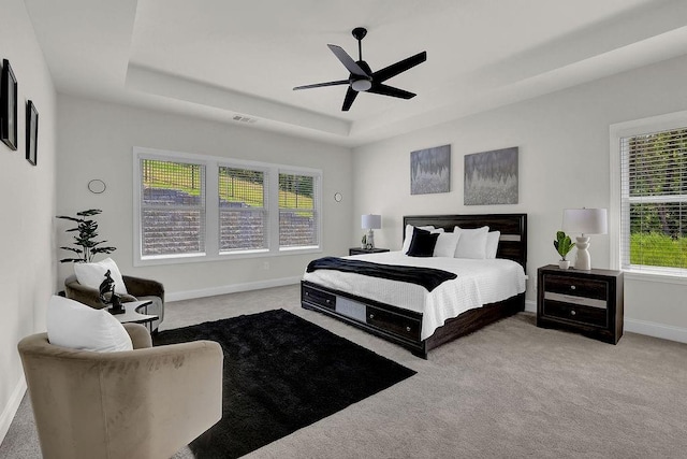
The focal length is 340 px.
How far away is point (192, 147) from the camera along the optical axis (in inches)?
201

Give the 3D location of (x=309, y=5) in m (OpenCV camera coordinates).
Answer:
(-0.28, -1.86, 2.83)

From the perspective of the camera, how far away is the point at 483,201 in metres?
4.86

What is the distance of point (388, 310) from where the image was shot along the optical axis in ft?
10.7

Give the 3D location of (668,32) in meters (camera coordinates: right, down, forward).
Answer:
(2.69, -1.63, 2.82)

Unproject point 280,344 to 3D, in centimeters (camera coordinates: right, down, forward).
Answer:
(-60, 109, 323)

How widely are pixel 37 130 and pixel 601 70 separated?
17.4 ft

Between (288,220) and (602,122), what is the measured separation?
472 centimetres

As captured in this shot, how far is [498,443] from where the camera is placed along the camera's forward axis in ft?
5.99

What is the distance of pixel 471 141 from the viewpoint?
197 inches

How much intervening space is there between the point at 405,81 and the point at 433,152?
1422 mm

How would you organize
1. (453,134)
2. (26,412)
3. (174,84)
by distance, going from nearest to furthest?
(26,412) → (174,84) → (453,134)

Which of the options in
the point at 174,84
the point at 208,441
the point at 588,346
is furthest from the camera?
the point at 174,84

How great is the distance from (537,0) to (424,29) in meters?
0.92

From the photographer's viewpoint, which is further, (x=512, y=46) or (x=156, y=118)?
(x=156, y=118)

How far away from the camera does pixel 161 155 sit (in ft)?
15.9

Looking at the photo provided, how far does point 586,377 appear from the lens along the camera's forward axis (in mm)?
2561

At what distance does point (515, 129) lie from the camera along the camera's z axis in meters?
4.54

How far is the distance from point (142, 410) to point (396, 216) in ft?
17.2

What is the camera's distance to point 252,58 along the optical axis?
3746 millimetres

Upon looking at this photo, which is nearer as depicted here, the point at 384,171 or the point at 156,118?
the point at 156,118

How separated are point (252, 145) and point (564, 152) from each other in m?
4.49

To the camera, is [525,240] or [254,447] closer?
[254,447]
